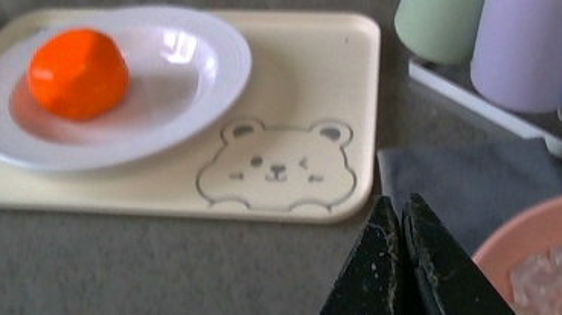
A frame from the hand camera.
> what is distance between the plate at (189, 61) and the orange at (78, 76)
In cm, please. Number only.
10.9
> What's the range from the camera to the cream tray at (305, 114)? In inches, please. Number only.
19.6
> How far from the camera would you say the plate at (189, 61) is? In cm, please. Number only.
54.8
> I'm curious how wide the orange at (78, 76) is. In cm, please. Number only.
7.2
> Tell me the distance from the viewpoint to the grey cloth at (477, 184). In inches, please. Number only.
16.0
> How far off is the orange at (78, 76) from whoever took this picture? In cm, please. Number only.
45.9
